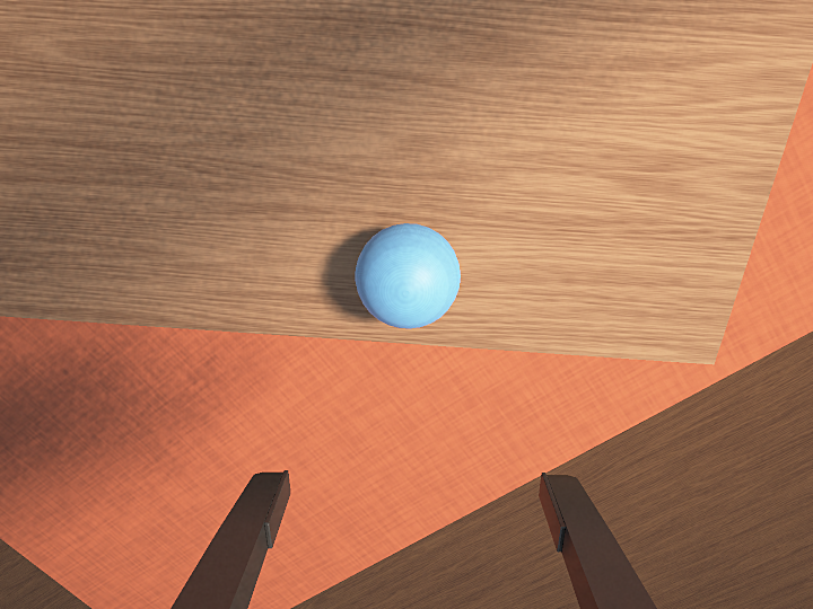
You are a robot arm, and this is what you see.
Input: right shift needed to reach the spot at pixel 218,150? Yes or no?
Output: No
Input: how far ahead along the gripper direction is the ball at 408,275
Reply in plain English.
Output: It's 13.3cm.
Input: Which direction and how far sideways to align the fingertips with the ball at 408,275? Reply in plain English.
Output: Approximately 0.3cm left.
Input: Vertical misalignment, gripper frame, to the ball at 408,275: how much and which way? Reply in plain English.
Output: You need 0.7cm up.
